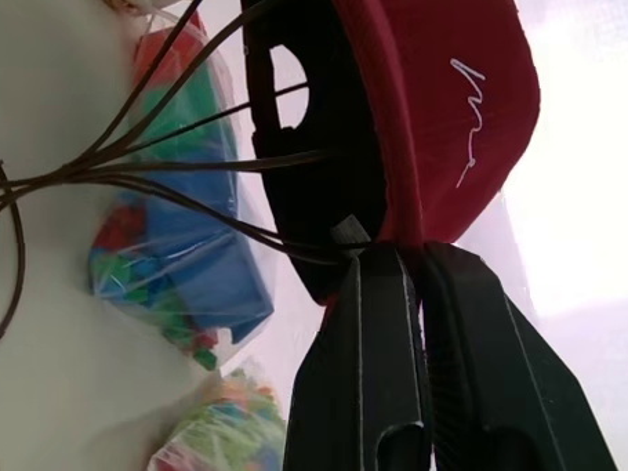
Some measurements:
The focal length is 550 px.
For the cap located at column 438, row 71 and the point at column 181, row 311, whose distance to the camera is larger? Answer: The point at column 181, row 311 is farther.
From this vantage point, how far off is the point at column 360, row 380 in inches? Answer: Roughly 2.5 in.
What's the camera's distance to the point at column 526, row 398 in inches? Answer: Roughly 2.4 in from the viewpoint.
Distance of the point at column 55, row 286 from the lens in inches? Answer: The camera is 14.5 in from the point at column 55, row 286.
What is the distance between the camera and the point at column 171, row 347 in inches? Answer: The depth is 21.2 in.
depth of the point at column 127, row 299
Answer in inches. Answer: 15.9 in or so.
Depth estimate for the point at column 124, row 297, please. Answer in inches. Answer: That's 15.7 in.
